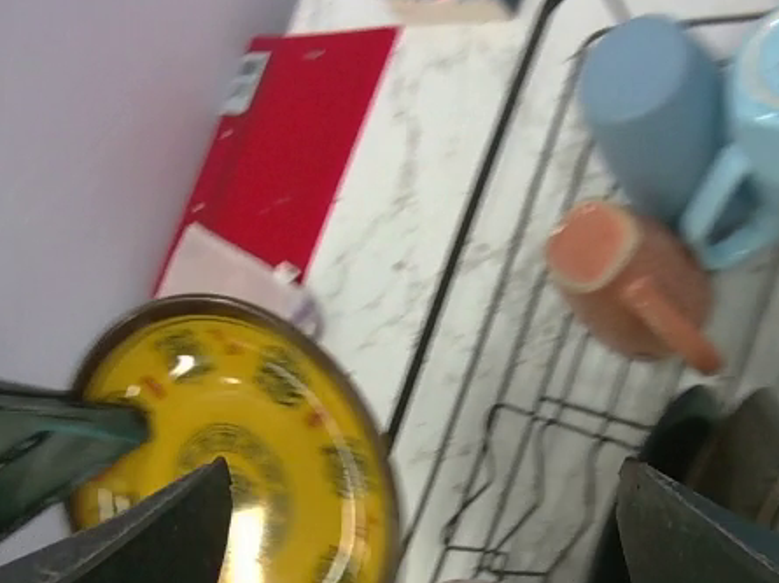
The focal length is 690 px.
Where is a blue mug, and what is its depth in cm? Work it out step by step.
Location: (650, 84)
Edge pixels: (612, 28), (699, 180)
Span in the image = √((699 − 612)² + (180 − 28)²) = 175 px
Physical span ≈ 7.9 cm
Depth = focal length × physical span ÷ span in the image = 690 × 7.9 ÷ 175 = 31.1 cm
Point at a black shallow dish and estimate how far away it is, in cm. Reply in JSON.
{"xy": [685, 426], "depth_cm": 26.2}
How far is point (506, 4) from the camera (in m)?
0.520
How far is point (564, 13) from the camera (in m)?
0.499
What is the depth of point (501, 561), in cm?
42.6
